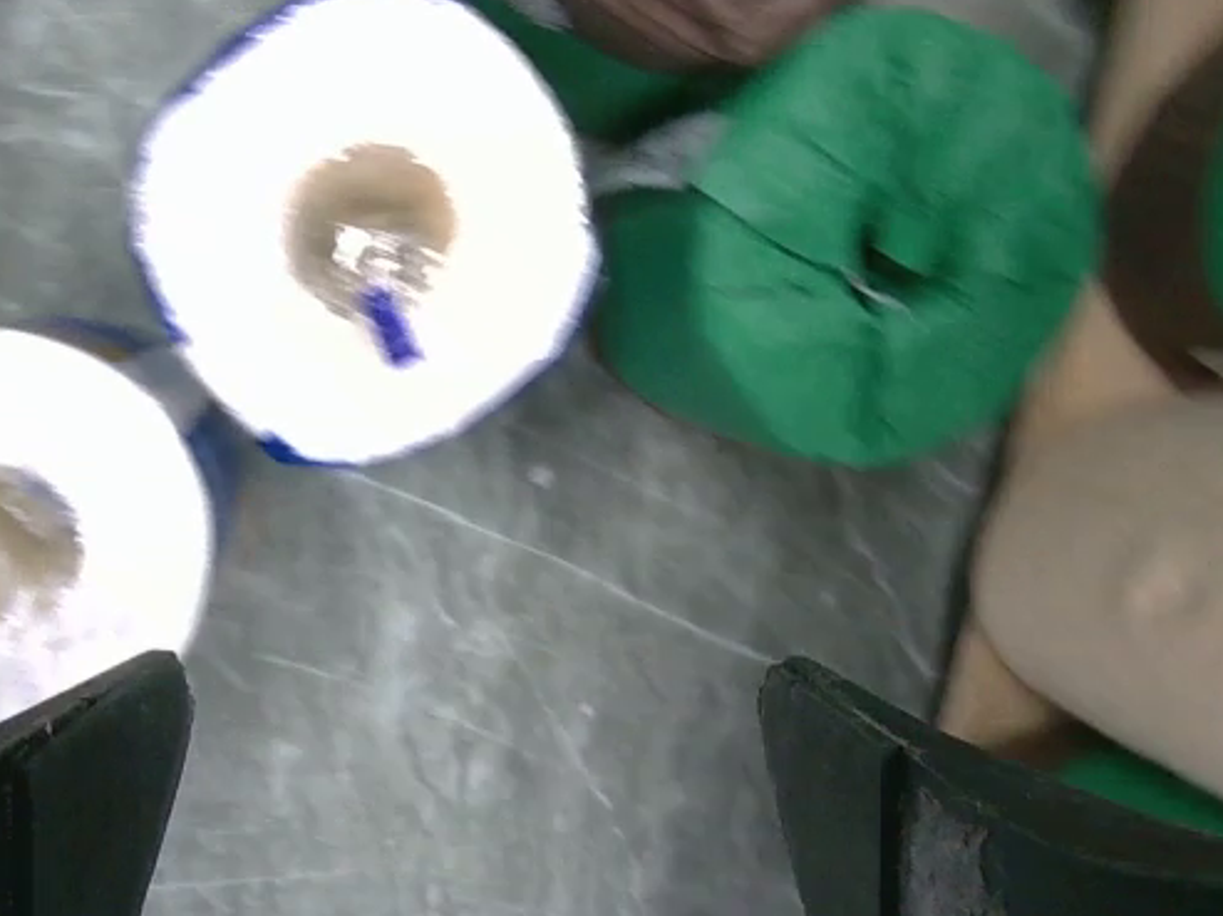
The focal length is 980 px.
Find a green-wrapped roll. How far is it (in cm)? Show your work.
Pixel: (854, 281)
Opposite edges: (727, 100), (998, 417)
Size in pixels = √((998 - 727)² + (417 - 100)²) = 417 px
Actual size ≈ 11.2 cm
Depth = focal length × actual size / size in pixels = 980 × 11.2 / 417 = 26.3 cm
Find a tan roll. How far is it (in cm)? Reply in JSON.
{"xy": [1129, 574], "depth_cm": 26.2}
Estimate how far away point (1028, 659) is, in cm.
30.8
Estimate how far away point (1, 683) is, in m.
0.246
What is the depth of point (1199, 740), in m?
0.248
